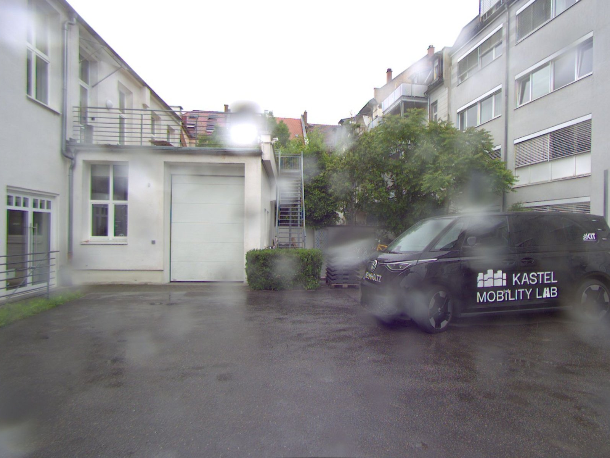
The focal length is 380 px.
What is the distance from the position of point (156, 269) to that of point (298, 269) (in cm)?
472

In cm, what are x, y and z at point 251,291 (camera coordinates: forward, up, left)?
(967, -155, 136)

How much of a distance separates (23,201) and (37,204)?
107 centimetres

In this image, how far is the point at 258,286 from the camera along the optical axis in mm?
9805

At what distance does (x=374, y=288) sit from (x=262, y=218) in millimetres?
8874

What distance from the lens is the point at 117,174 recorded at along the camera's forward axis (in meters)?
12.3

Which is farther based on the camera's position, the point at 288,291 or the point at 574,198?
the point at 574,198

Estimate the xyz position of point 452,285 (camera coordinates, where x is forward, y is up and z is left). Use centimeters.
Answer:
(595, -87, -238)

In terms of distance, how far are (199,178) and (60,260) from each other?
4609 mm

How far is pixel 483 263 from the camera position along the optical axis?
6.05 metres

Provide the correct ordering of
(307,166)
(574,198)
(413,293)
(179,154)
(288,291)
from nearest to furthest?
1. (413,293)
2. (288,291)
3. (179,154)
4. (574,198)
5. (307,166)

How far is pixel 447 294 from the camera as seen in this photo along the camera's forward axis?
599 cm

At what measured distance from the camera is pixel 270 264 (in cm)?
982

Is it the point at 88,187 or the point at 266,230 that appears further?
the point at 266,230

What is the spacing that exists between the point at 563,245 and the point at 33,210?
1313 centimetres

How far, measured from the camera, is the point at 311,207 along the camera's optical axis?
2239 centimetres

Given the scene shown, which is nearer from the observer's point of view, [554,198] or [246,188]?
[246,188]

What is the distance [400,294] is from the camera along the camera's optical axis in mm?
5775

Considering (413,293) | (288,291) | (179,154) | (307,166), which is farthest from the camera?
(307,166)

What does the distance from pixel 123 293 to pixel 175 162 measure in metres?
4.16

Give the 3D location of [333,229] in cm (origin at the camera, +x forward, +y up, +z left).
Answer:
(2331, -6, -178)

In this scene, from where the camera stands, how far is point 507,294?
6025mm

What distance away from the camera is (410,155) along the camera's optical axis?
17311 millimetres
